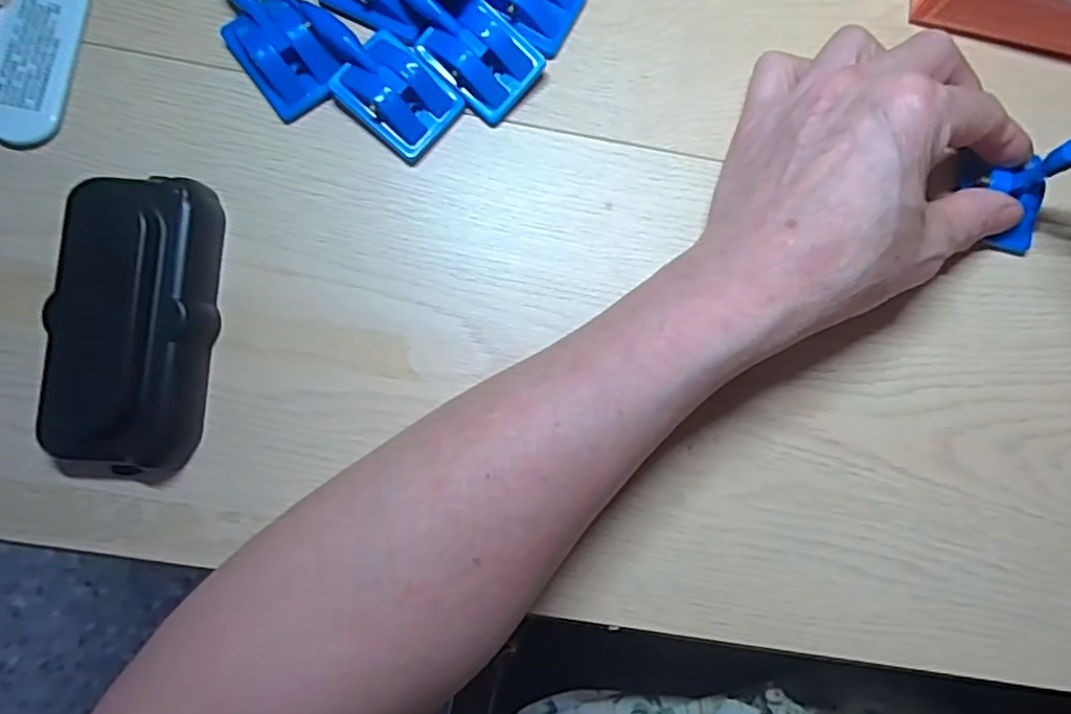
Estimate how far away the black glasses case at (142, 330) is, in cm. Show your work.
Edge pixels: (138, 179), (121, 477)
Real size ≈ 11.1 cm
Size in pixels = √((138 - 121)² + (477 - 179)²) = 298 px
Focal length ≈ 650 px
Depth = focal length · real size / size in pixels = 650 · 11.1 / 298 = 24.2 cm
